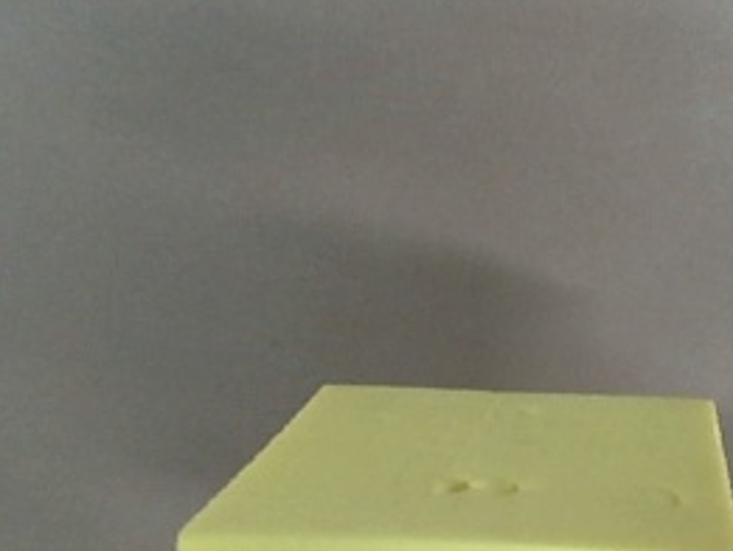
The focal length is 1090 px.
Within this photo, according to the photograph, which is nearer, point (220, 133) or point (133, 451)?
point (220, 133)

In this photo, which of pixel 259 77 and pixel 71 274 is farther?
pixel 71 274

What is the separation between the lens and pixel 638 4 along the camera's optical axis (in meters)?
0.231

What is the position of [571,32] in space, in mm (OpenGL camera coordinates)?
(45, 53, -236)

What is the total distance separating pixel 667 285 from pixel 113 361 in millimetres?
137

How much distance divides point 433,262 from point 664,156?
0.191 feet

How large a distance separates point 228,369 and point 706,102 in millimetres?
130

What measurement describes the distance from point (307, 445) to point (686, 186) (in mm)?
123

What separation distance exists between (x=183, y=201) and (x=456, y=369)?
7.6 centimetres

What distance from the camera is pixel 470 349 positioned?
0.837ft

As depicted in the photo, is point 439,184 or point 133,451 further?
point 133,451

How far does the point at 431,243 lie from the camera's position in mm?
253

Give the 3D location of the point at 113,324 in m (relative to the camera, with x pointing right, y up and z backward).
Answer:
(-0.060, -0.012, -0.280)

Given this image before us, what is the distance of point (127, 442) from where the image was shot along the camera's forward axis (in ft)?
0.935

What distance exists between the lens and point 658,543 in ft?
0.375

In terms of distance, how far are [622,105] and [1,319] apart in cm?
16.2

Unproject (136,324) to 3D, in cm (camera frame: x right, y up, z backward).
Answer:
(-5.5, -1.2, -27.8)

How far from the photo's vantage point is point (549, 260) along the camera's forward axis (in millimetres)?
246

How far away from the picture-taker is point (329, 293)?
0.263 m

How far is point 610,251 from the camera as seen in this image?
242mm

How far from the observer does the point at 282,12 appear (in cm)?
25.4
